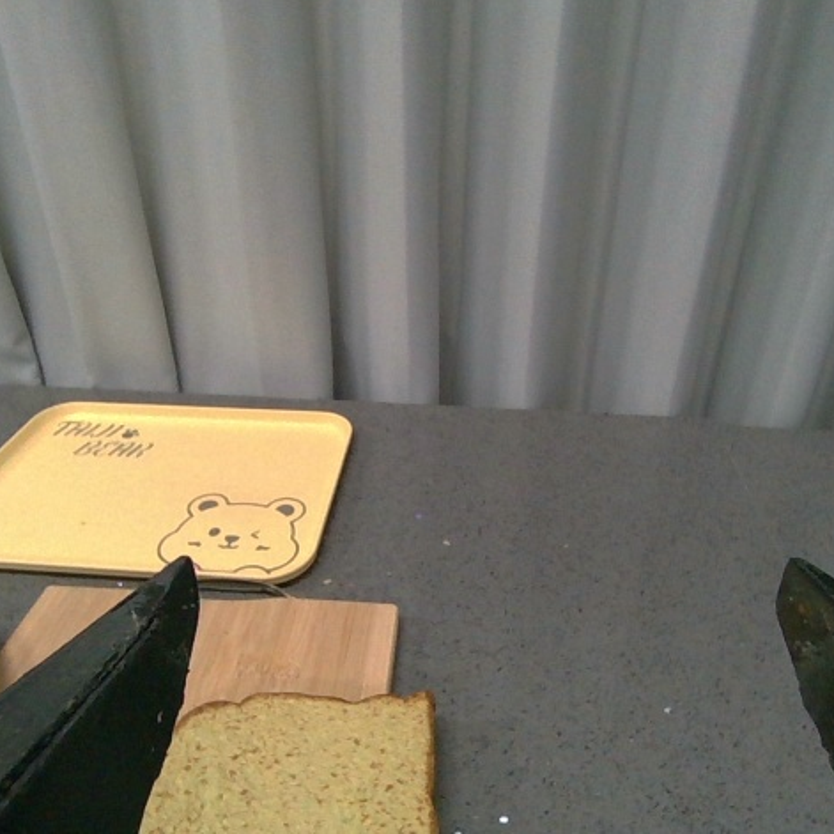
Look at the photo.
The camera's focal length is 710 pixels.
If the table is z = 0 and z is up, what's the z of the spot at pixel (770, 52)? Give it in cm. Approx. 32.7cm.
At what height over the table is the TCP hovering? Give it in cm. Approx. 28.0cm.
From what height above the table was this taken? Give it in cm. Approx. 34.9cm.
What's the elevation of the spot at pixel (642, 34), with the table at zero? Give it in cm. Approx. 33.9cm.
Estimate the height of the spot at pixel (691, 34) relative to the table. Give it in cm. Approx. 33.9cm.
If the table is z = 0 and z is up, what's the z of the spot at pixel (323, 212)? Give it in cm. Approx. 18.9cm.
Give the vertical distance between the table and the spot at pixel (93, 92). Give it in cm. Approx. 29.6cm.
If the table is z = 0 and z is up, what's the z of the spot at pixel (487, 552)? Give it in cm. Approx. 0.0cm.
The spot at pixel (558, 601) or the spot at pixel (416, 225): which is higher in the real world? The spot at pixel (416, 225).
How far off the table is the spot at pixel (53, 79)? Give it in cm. Approx. 30.7cm.
